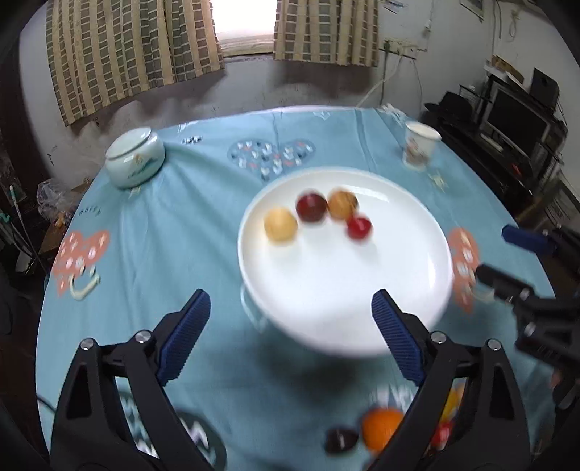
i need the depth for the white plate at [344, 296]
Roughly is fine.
22 cm
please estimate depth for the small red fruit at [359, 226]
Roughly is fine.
26 cm
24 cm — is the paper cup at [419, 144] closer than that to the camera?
No
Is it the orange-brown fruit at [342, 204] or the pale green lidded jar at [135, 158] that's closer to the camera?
The orange-brown fruit
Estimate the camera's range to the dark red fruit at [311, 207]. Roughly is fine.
27 cm
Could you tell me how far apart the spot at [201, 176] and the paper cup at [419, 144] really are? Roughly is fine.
40 cm
